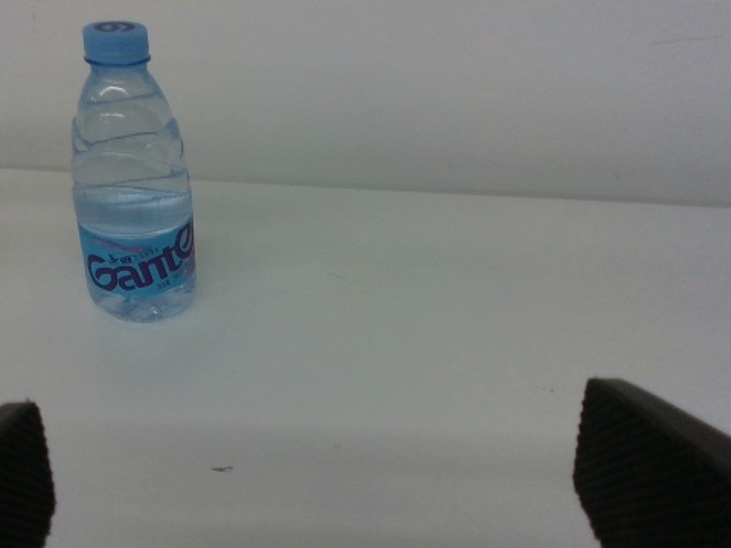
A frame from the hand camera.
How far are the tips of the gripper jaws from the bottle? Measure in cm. 27.6 centimeters
